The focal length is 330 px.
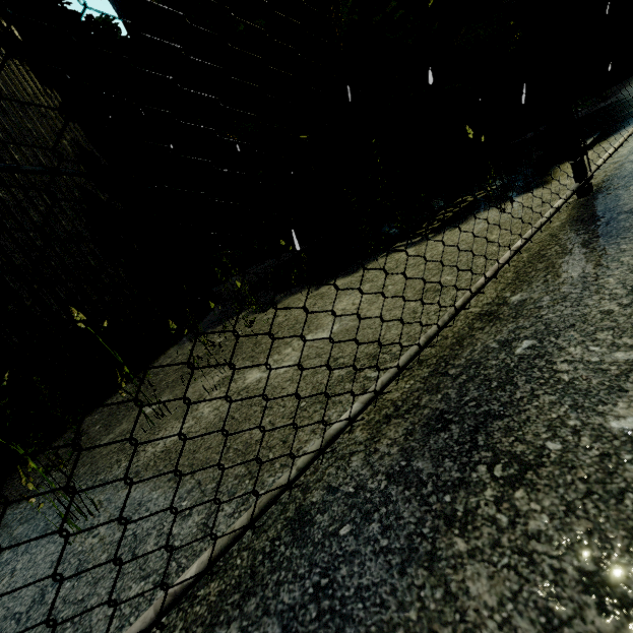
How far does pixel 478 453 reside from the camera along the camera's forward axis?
903 mm

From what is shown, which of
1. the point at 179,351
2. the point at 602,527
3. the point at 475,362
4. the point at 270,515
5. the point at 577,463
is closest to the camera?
the point at 602,527

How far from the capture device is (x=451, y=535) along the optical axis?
75 cm

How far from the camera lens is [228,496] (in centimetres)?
125

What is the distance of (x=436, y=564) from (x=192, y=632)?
653mm

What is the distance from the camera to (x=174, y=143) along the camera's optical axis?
16297 millimetres

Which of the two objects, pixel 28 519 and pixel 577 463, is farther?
pixel 28 519

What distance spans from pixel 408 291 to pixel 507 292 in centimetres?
75

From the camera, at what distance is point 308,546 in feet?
2.95

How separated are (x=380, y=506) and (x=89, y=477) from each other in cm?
206

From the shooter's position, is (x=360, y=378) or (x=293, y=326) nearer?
(x=360, y=378)

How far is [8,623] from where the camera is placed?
121 centimetres

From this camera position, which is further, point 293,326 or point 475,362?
point 293,326

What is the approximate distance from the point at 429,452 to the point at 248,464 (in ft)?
2.53

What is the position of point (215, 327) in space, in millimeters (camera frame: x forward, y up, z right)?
(4860, -170, -1500)

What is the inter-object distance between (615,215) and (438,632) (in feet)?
7.18

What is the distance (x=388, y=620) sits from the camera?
668mm

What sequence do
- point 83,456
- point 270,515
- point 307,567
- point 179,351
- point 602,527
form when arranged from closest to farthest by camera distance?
point 602,527 < point 307,567 < point 270,515 < point 83,456 < point 179,351

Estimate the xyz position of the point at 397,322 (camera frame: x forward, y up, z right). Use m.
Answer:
(1.92, -0.04, 0.48)

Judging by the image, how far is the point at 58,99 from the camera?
546 cm

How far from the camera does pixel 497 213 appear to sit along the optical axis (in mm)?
3006

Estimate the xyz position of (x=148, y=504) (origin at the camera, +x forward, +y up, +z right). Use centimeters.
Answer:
(147, -85, -75)

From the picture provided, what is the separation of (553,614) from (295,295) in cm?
375
